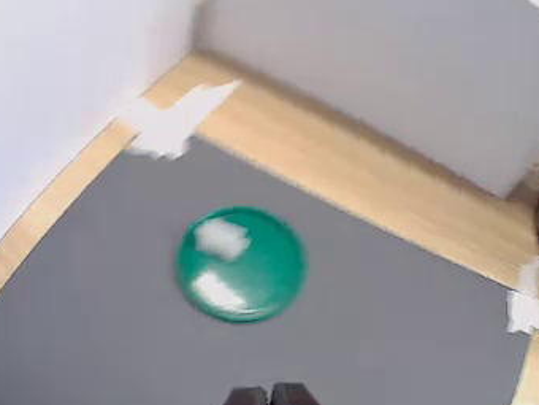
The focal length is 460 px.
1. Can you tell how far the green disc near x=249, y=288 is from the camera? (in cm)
The green disc near x=249, y=288 lies at roughly 28.7 cm from the camera.
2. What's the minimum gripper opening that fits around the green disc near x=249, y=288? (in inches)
The breadth of the green disc near x=249, y=288 is about 3.4 in.
